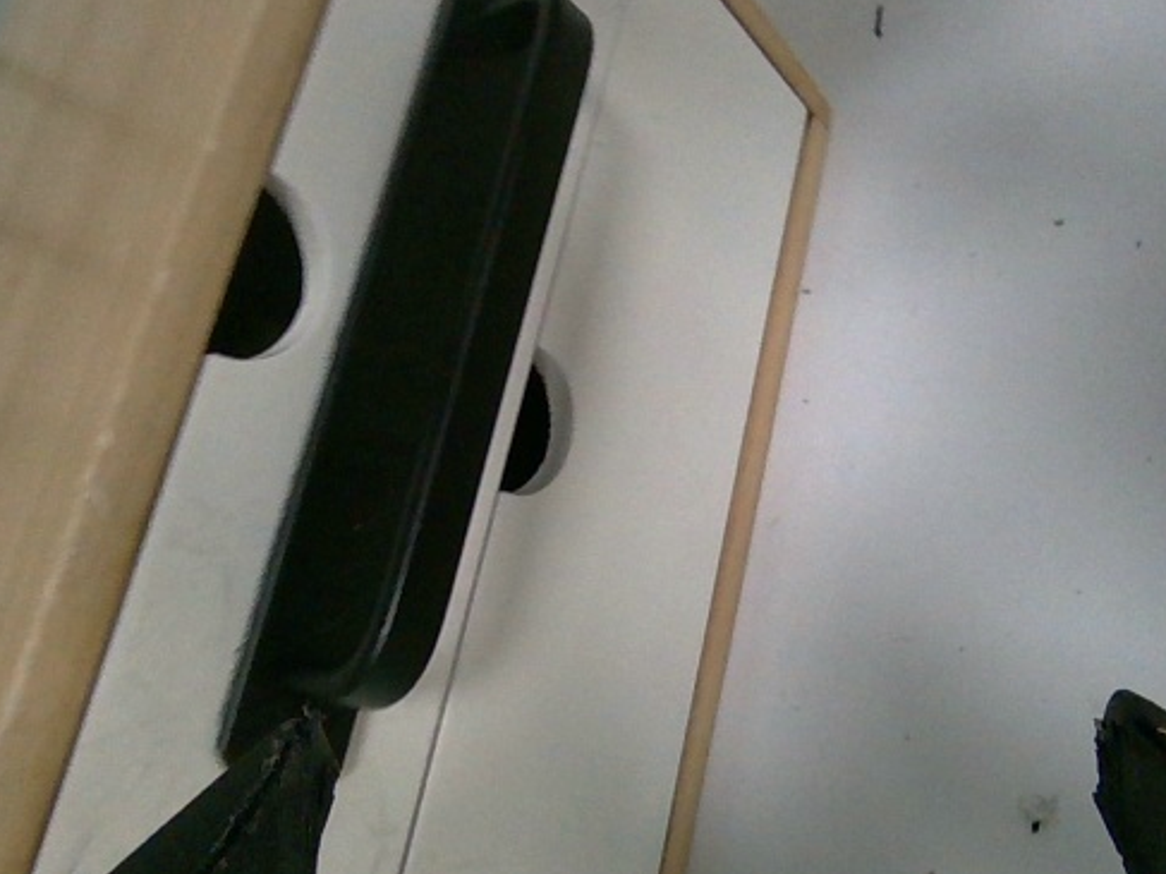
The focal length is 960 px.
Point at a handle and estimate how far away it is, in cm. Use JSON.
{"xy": [384, 499], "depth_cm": 18.4}
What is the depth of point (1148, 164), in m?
0.285
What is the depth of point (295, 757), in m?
0.092
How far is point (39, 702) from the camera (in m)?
0.158
